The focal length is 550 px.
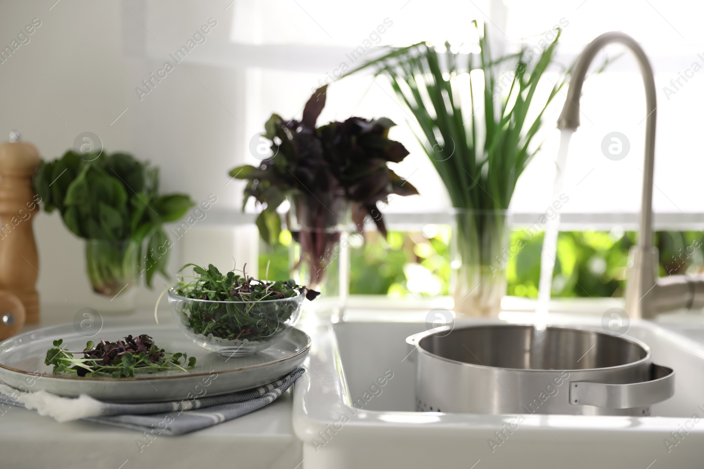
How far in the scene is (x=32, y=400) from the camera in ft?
1.61

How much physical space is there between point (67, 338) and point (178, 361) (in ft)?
0.68

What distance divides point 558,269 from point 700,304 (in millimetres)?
1376

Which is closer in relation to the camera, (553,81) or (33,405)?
(33,405)

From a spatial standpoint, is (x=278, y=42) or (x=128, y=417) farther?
(x=278, y=42)

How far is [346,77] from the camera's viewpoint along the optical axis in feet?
3.95

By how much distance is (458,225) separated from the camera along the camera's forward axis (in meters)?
1.04

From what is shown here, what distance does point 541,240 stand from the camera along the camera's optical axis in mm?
2334

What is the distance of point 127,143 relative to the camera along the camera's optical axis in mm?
1144

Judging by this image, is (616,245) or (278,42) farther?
(616,245)

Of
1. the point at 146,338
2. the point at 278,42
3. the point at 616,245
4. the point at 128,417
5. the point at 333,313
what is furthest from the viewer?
the point at 616,245

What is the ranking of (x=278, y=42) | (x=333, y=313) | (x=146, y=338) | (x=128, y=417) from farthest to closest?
1. (x=278, y=42)
2. (x=333, y=313)
3. (x=146, y=338)
4. (x=128, y=417)

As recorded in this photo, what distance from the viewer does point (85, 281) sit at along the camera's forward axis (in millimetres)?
1160

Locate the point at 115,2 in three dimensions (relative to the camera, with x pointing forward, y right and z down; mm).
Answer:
(1125, -486, -477)

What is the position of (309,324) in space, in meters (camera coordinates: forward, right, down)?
(0.91, -0.07, 0.15)

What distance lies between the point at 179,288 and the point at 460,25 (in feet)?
2.83

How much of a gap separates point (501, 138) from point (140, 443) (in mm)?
808

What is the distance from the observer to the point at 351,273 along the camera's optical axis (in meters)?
2.50

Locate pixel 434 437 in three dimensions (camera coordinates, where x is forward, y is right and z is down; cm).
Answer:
(48, 7, 18)

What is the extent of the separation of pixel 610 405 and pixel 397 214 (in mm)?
736

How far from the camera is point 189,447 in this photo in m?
0.47

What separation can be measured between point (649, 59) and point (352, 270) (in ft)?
5.61

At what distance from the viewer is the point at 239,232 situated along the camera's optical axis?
3.99 feet
